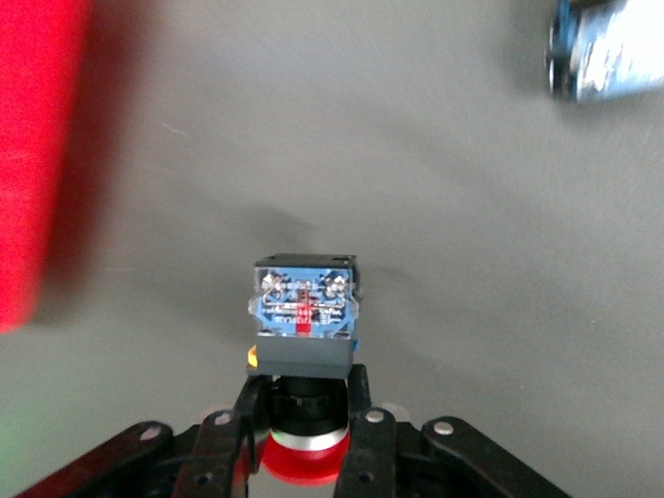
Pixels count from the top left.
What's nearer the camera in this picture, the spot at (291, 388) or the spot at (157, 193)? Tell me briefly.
Going with the spot at (291, 388).
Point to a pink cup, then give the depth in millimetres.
The camera can't see the pink cup from here.
